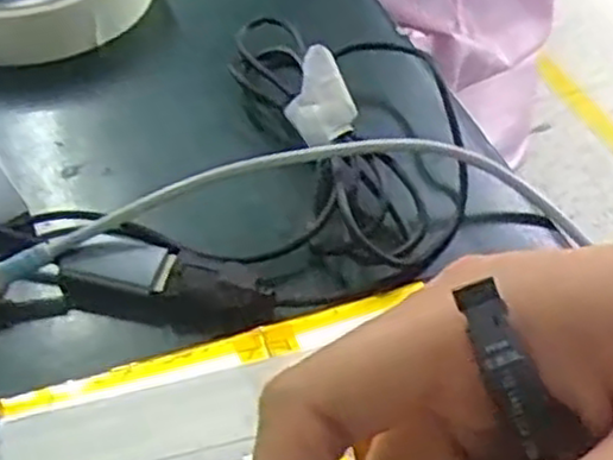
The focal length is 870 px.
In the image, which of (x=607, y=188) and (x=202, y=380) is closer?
(x=202, y=380)

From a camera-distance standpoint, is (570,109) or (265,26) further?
(570,109)

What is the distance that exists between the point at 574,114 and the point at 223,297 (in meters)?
1.331

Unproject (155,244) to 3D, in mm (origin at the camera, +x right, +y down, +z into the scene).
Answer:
(-41, 4, 237)

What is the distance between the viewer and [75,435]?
201 mm

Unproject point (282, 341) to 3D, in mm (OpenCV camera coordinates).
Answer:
(-6, 28, 219)

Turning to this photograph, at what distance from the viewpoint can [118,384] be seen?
0.210m

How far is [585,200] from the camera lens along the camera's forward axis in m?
1.367

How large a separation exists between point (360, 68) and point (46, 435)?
157 mm

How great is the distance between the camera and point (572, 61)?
1506 mm

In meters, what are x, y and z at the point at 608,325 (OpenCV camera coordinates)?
(0.049, 0.015, 0.143)

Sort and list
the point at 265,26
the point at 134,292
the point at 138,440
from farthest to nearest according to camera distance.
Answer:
1. the point at 265,26
2. the point at 134,292
3. the point at 138,440

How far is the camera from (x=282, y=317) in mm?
224

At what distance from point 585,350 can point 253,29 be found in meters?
0.194

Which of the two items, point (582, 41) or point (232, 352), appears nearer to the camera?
point (232, 352)

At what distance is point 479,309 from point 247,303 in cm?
9.4

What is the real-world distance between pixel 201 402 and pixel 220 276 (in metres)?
0.035

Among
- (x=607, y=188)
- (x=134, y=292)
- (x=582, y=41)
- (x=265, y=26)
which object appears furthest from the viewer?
(x=582, y=41)

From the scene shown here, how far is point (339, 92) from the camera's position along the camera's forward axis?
26.0cm

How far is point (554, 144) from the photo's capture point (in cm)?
141.7

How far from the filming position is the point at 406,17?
70.8cm

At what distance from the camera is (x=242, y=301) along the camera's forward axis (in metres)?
0.224

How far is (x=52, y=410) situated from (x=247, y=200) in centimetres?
8.5
